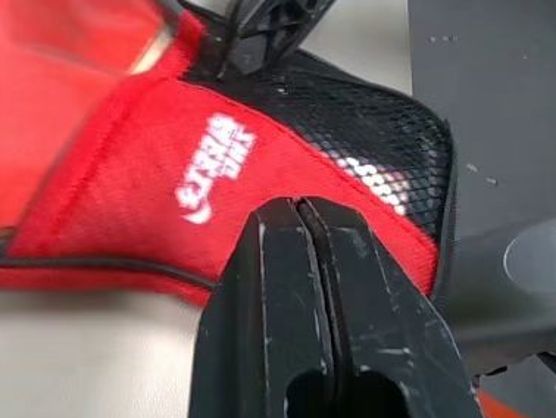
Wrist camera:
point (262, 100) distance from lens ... 20.8 centimeters
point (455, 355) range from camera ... 6.6 centimeters
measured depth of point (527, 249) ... 37.8 centimeters
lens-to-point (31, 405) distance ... 15.9 centimeters
